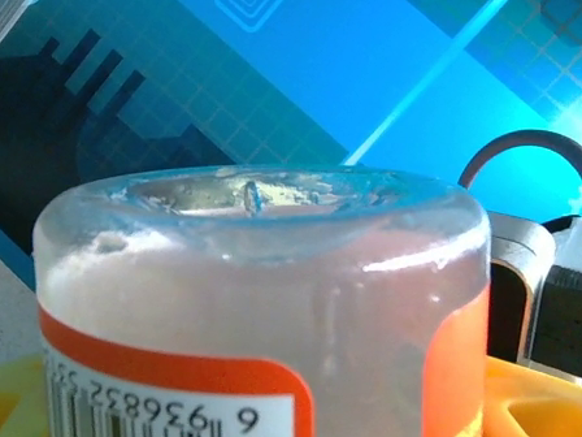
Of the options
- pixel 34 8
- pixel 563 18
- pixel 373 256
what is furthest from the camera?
pixel 34 8

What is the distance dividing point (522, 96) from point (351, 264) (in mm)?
665

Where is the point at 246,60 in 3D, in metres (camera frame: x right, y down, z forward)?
(-0.059, -0.208, 0.652)

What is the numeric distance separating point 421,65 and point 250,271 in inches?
25.30

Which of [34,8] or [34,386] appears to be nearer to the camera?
[34,386]

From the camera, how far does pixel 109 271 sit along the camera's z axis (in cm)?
5.1

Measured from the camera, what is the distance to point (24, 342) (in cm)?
56.1

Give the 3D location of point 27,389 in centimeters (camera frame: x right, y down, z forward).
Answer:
(-3.7, 2.4, 7.0)

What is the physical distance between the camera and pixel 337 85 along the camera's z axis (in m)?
0.647

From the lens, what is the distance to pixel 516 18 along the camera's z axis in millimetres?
620

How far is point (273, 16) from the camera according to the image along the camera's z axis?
0.641 m

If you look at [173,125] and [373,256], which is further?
[173,125]

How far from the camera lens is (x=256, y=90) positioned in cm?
65.6

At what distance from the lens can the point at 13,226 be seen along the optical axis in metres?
0.708

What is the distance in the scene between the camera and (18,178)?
2.291 ft

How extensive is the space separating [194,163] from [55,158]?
0.203 metres

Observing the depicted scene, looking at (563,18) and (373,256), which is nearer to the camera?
(373,256)

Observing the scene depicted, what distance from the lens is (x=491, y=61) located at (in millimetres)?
629

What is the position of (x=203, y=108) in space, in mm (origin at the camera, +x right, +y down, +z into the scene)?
(-118, -147, 665)

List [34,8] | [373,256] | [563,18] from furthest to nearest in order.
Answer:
[34,8]
[563,18]
[373,256]

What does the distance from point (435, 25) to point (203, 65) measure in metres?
0.302

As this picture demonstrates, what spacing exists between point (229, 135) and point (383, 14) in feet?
0.823

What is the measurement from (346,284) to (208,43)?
0.659 metres
